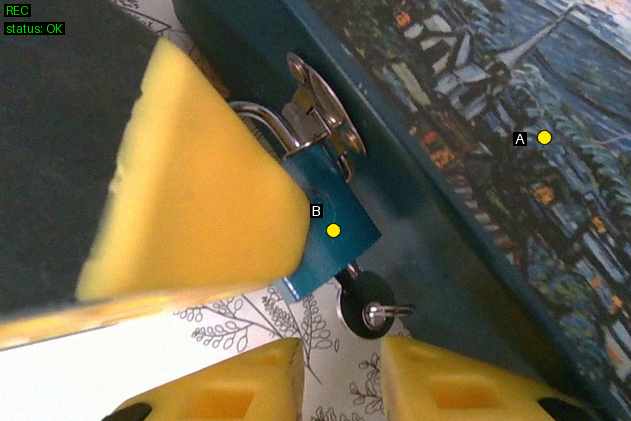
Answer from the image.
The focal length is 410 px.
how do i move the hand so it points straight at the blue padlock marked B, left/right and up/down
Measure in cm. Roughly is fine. left: 0 / up: 3
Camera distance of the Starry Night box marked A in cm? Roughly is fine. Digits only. 7
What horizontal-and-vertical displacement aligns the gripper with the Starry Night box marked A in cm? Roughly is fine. right: 3 / up: 5
